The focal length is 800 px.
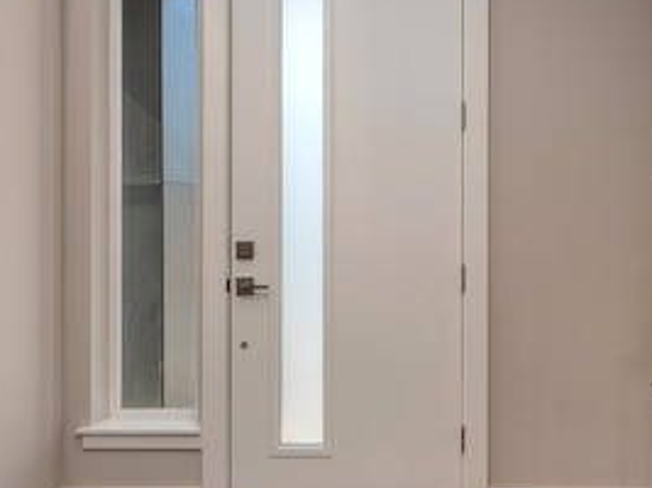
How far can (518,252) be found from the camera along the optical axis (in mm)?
2986

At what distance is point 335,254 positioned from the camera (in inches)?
121

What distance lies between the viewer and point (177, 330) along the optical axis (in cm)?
330

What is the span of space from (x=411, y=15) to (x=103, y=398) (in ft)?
6.29

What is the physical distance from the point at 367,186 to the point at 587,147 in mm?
847

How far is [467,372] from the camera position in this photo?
2.99m

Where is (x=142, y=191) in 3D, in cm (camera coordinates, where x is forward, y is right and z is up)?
(331, -72, 21)

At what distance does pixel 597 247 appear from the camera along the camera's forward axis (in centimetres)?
294

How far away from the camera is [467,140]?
300cm

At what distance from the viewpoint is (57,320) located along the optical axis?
3.20 m

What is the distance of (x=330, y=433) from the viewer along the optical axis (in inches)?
121

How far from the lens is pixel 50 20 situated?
316cm

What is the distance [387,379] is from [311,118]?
1.04 m

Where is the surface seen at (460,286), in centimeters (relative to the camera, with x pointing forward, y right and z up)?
(301, 52, -16)

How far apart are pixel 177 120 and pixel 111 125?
256mm

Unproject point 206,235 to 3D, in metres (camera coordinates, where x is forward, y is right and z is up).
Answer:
(3.12, -0.44, 0.03)

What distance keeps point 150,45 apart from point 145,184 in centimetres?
56

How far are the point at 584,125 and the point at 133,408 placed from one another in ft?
6.91
